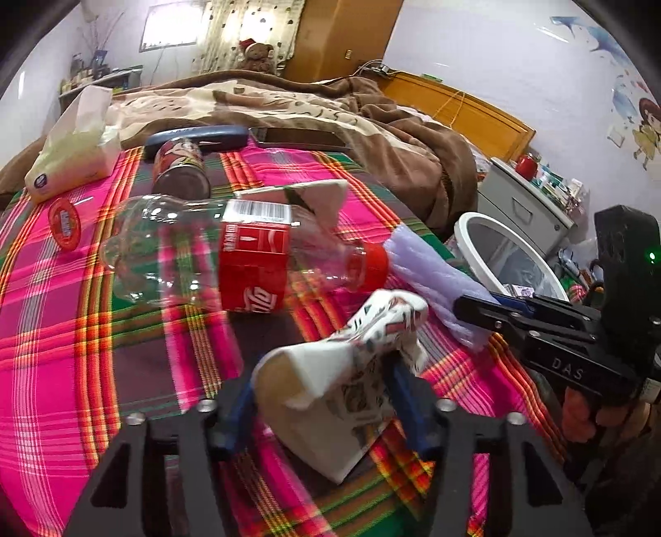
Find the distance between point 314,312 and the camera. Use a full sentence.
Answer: The camera is separated from point 314,312 by 15.3 cm.
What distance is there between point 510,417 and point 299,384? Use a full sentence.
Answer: The real-world distance between point 510,417 and point 299,384 is approximately 7.7 cm.
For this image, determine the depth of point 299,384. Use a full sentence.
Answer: In this image, the depth of point 299,384 is roughly 8.4 cm.
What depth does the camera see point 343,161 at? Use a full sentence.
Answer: The distance between the lens and point 343,161 is 32.8 cm.
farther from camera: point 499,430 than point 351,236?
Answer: No.
